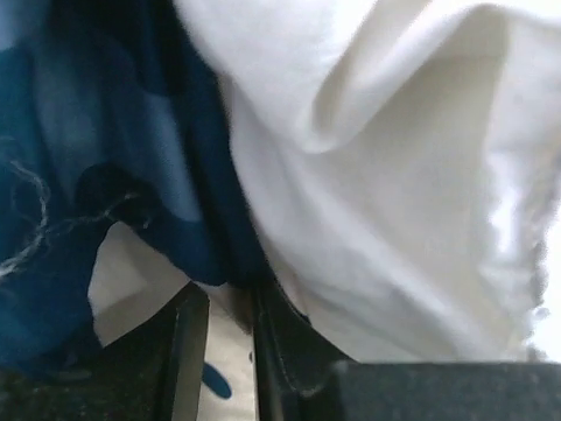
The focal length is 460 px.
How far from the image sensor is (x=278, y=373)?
0.07 meters

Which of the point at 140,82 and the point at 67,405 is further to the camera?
the point at 140,82

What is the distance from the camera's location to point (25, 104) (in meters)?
0.08

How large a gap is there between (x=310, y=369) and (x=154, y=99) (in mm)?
63

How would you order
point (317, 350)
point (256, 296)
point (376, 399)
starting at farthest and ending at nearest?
point (256, 296), point (317, 350), point (376, 399)

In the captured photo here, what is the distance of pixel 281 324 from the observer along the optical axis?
0.324 feet

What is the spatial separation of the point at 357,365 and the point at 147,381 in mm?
46

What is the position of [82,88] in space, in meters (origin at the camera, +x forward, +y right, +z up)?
(0.095, -0.042, 0.026)

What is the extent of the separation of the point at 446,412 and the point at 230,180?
8.3cm

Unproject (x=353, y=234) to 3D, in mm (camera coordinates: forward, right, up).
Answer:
(88, 14, -5)

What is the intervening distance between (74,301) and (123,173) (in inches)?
1.35

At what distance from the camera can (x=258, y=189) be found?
0.322 feet

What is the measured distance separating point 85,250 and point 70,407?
75 mm

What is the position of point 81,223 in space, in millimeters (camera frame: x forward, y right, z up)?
(106, -47, -3)

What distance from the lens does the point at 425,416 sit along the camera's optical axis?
0.03 metres

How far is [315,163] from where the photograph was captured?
0.09 metres

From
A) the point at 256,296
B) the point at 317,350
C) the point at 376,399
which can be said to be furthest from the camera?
the point at 256,296

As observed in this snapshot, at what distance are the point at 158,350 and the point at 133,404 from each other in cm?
2.5

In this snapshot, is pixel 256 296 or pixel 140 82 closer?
pixel 140 82

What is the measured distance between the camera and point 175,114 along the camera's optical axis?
100 mm

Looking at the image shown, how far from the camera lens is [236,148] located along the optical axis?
0.10 m

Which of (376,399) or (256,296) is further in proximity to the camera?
(256,296)

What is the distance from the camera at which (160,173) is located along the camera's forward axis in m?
0.11
